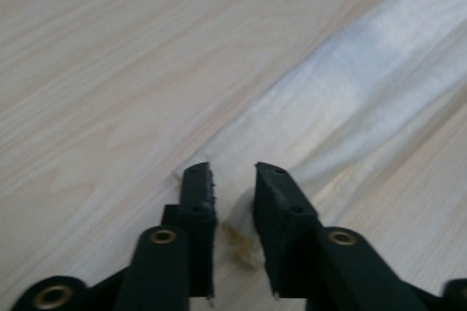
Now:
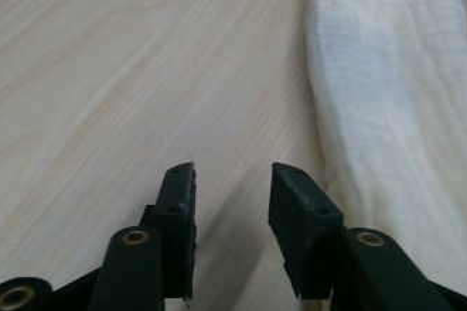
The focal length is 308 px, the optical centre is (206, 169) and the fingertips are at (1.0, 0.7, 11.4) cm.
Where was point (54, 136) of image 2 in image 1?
[164, 141]
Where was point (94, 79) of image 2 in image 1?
[201, 100]
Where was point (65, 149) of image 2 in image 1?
[172, 153]
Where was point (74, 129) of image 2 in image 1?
[181, 138]
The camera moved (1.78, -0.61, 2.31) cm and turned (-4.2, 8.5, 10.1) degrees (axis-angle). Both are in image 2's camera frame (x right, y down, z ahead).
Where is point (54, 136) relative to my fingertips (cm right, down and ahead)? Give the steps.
In image 1: (164, 141)
Lens distortion: small
With the camera's turn undone = (164, 141) rotated by (4.2, -8.5, -10.1) degrees = (109, 129)
Disparity in x = 109 - 54 = 55 px
Pixels from centre = 109 - 206 = -97 px
Depth = (focal length × move right - pixels from centre × move ahead) / disparity = (308 × 1.78 - (-97) × 2.31) / 55 = (548.24 - (-224.07)) / 55 = 772.31 / 55 = 14.0 cm
Right of the camera = (x - centre x) × depth / focal length = (54 - 206) × 14.0 / 308 = -6.9 cm
Down from the camera = (y - centre y) × depth / focal length = (136 - 169) × 14.0 / 308 = -1.5 cm
Offset = (right, down, depth) - fingertips = (-6.9, -1.5, 14.0) - (1.0, 0.7, 11.4) = (-7.9, -2.2, 2.6) cm
Would closing now pinch that exact spot? no
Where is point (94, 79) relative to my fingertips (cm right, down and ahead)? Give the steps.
In image 1: (201, 100)
Lens distortion: small
With the camera's turn undone = (201, 100) rotated by (4.2, -8.5, -10.1) degrees = (140, 81)
Disparity in x = 140 - 94 = 46 px
Pixels from centre = 140 - 206 = -66 px
Depth = (focal length × move right - pixels from centre × move ahead) / disparity = (308 × 1.78 - (-66) × 2.31) / 46 = (548.24 - (-152.46)) / 46 = 700.7 / 46 = 15.2 cm
Right of the camera = (x - centre x) × depth / focal length = (94 - 206) × 15.2 / 308 = -5.5 cm
Down from the camera = (y - centre y) × depth / focal length = (79 - 169) × 15.2 / 308 = -4.4 cm
Offset = (right, down, depth) - fingertips = (-5.5, -4.4, 15.2) - (1.0, 0.7, 11.4) = (-6.5, -5.1, 3.8) cm
Would closing now pinch that exact spot? no
